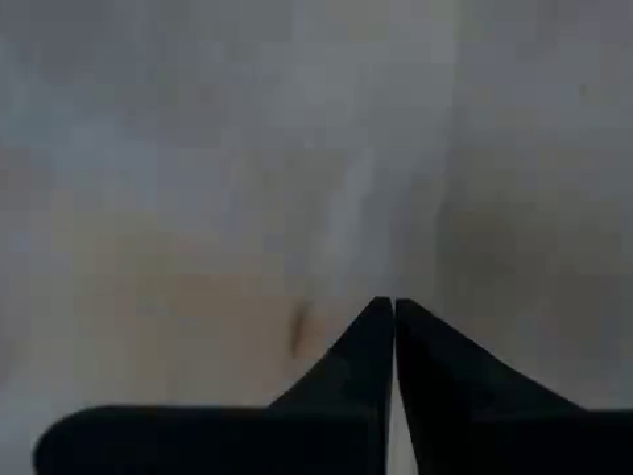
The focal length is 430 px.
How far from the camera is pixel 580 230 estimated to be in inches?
4.45

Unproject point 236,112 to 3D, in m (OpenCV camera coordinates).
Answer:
(-0.024, -0.039, 0.135)

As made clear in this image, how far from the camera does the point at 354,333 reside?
0.270 feet

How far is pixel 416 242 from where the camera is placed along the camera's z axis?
124 mm

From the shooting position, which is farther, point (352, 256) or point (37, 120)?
point (37, 120)

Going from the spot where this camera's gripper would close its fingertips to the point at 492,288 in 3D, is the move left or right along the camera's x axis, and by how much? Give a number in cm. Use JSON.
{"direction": "right", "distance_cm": 3.2}

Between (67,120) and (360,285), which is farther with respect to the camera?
(67,120)

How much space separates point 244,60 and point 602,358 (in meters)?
0.14

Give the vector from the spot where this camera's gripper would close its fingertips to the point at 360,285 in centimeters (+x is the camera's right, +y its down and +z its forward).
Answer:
(-0.5, -0.6, 2.0)

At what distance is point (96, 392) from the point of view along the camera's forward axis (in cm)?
15.0

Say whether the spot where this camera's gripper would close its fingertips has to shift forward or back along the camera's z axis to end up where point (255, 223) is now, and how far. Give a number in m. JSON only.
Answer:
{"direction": "forward", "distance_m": 0.027}

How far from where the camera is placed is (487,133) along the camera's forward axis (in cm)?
11.8

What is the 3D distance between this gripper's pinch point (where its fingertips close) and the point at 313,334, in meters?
0.03

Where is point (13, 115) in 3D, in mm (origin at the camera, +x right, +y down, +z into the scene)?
(-103, -42, 154)

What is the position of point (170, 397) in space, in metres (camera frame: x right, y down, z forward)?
(-0.048, 0.053, 0.144)

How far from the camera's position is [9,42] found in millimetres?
154

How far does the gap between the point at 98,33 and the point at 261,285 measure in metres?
0.10

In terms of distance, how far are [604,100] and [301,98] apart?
3.37 inches

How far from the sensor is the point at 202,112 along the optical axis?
13.8 centimetres

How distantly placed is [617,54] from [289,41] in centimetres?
9.3

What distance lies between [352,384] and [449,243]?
2.79 inches

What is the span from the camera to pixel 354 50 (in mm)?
126

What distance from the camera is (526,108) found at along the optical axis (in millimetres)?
115

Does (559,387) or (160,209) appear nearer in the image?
(559,387)

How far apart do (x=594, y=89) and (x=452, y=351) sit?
3.50 inches
